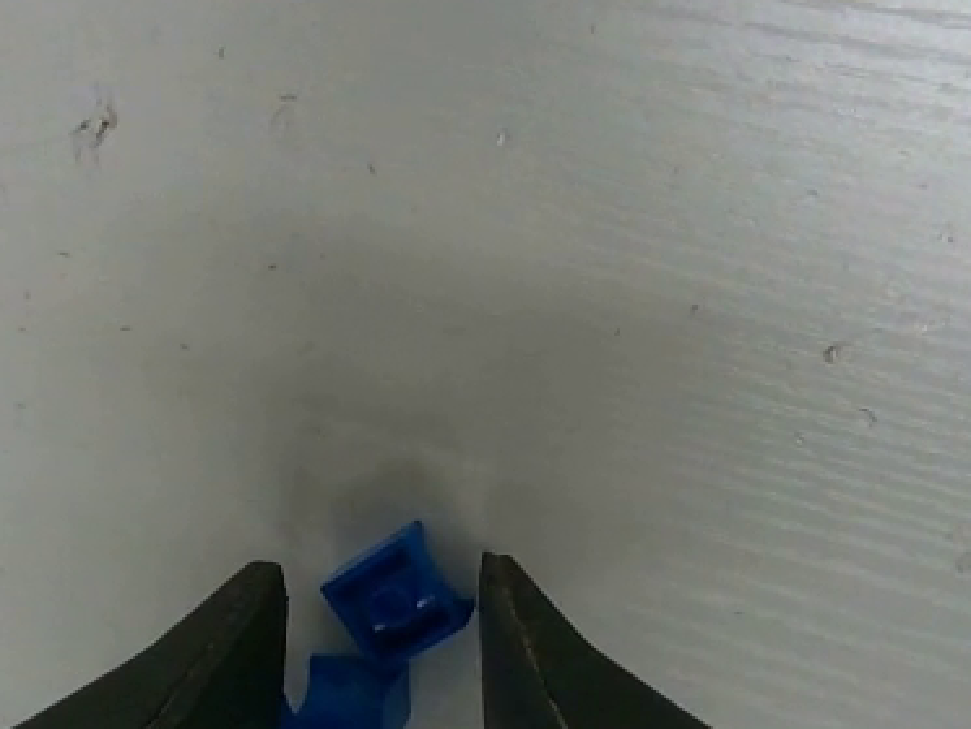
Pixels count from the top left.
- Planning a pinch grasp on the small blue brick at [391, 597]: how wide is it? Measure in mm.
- 16 millimetres
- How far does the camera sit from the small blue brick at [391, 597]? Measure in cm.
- 15.0 centimetres
